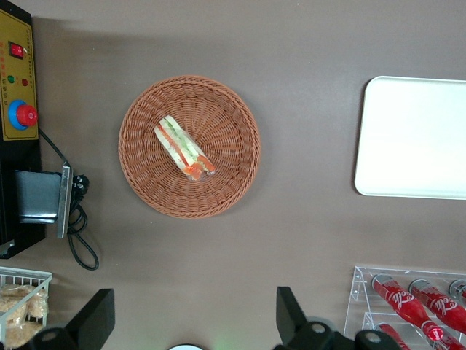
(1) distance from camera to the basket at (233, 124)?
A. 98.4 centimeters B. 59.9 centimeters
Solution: B
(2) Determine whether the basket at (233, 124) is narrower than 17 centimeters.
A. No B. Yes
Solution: A
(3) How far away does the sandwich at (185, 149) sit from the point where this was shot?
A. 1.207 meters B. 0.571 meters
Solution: B
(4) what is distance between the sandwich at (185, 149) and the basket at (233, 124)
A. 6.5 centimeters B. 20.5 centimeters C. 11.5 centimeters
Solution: C
